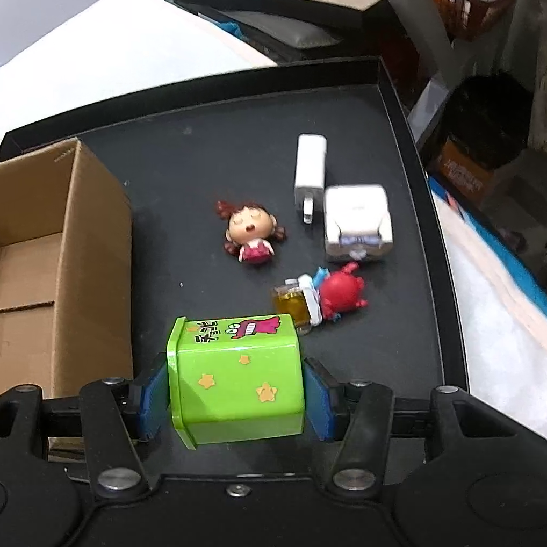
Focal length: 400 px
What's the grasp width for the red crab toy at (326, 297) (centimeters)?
3 cm
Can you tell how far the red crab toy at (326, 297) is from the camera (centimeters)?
24 cm
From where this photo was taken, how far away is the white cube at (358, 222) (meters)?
0.23 m
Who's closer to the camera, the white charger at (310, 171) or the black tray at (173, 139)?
the white charger
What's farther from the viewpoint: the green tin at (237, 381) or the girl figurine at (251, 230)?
the girl figurine
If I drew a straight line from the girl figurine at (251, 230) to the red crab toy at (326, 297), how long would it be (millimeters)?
66 mm
